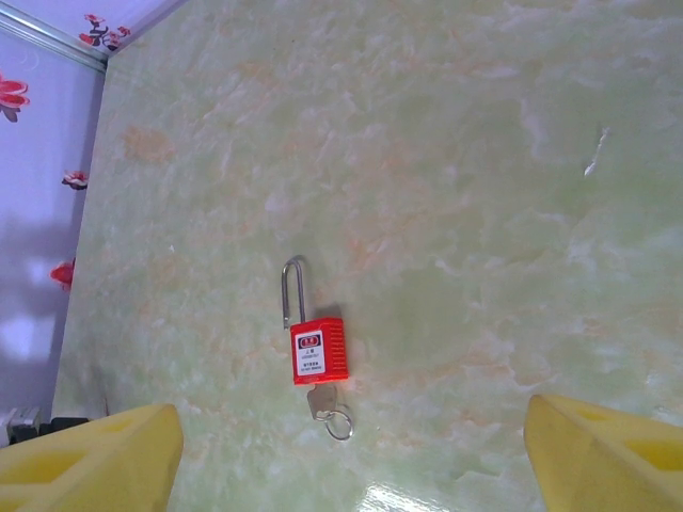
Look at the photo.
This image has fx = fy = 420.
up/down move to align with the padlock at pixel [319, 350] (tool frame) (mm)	down: 115
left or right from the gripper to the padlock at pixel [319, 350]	left
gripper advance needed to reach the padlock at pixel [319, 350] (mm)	175
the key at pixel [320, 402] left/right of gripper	left
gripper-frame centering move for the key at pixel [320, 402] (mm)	left: 19, then down: 149
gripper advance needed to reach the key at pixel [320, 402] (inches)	6.2
